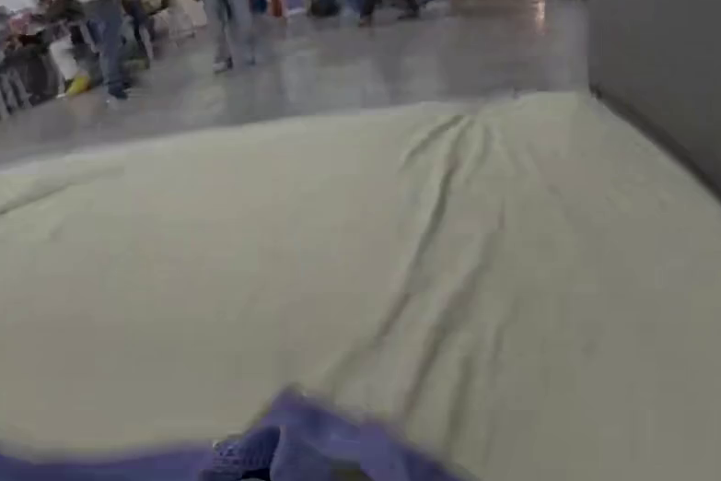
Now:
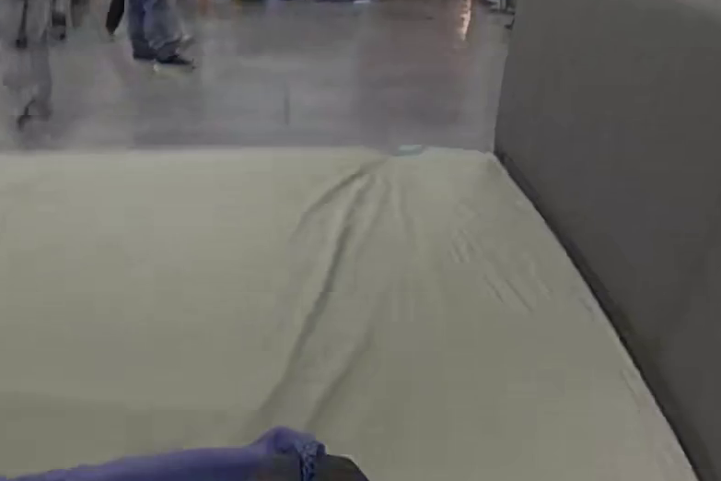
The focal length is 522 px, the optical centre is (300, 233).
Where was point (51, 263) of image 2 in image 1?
[147, 223]
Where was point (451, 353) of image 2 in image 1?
[577, 258]
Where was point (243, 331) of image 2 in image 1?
[352, 257]
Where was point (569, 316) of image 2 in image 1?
[693, 219]
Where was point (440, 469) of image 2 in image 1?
[584, 368]
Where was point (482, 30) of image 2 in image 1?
[559, 16]
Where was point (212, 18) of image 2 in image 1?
[290, 37]
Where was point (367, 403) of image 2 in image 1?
[494, 309]
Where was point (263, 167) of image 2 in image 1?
[358, 125]
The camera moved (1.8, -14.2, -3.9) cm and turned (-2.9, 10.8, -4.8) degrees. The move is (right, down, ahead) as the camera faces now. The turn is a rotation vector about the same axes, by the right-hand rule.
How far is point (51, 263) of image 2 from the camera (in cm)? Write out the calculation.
In image 1: (147, 223)
Lens distortion: too large to triangulate
Estimated depth: about 84.8 cm
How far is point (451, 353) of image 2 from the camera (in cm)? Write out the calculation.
In image 1: (577, 258)
Lens distortion: too large to triangulate
Estimated depth: about 69.1 cm
